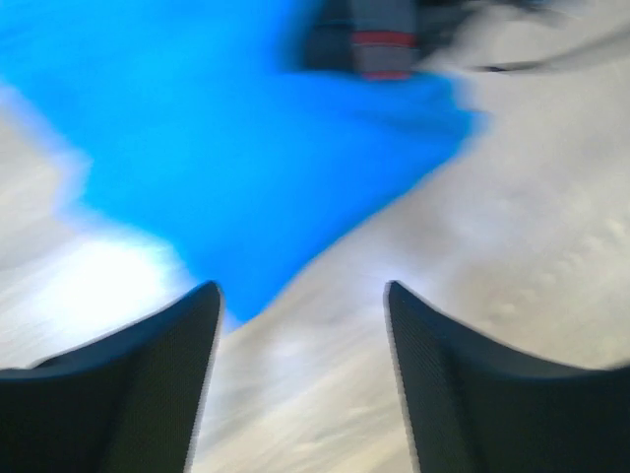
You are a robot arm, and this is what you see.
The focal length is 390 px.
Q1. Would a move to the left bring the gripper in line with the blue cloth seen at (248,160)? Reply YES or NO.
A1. YES

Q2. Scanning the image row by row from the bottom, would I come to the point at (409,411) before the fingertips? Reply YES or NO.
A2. YES

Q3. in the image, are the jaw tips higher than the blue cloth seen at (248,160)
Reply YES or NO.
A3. NO

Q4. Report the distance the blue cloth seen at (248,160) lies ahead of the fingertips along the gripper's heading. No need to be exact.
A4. around 118mm

